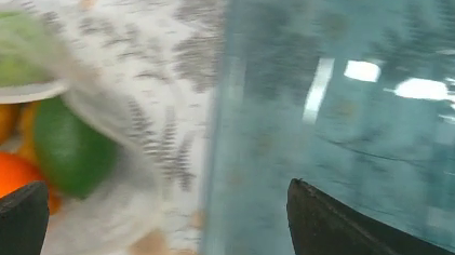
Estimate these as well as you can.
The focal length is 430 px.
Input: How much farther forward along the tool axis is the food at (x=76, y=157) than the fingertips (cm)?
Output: 11.0 centimeters.
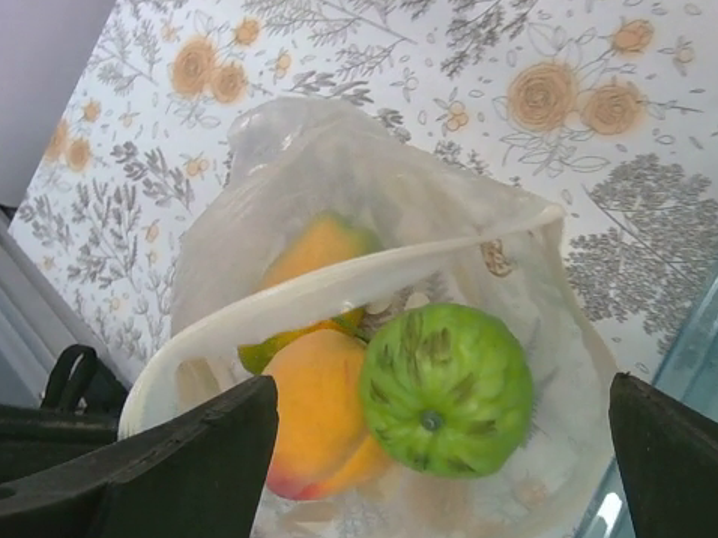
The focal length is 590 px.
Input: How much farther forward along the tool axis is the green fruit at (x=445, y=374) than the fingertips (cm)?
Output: 4.2 centimeters.
